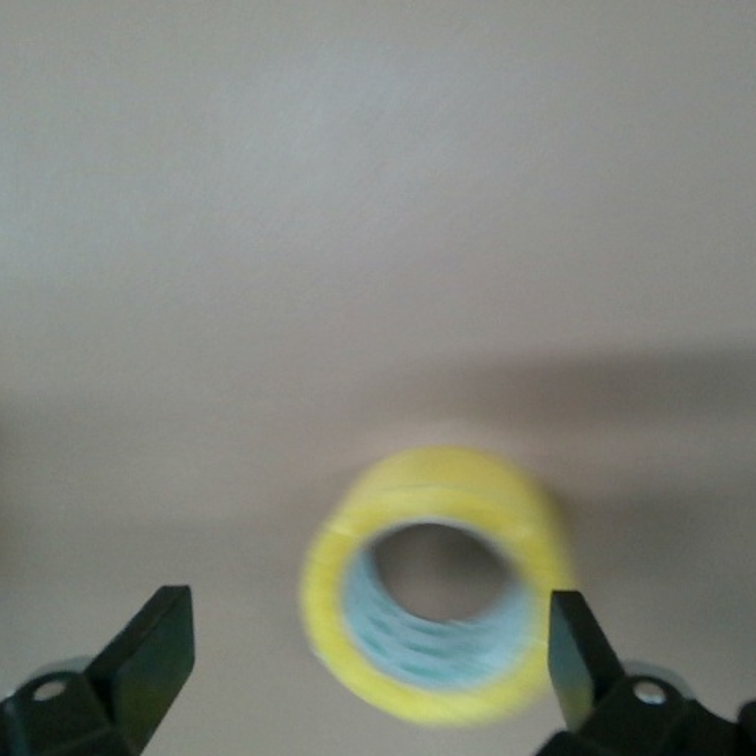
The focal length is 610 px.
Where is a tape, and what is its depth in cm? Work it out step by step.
Position in the image: (472, 671)
Edges: (398, 715), (476, 451)
Span in pixels = sqrt((476 - 398)^2 + (715 - 451)^2) = 275 px
Actual span ≈ 11.0 cm
Distance from the camera = focal length * actual span / span in pixels = 610 * 11.0 / 275 = 24.4 cm
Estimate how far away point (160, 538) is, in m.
0.321
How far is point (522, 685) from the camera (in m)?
0.227
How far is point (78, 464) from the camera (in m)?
0.320
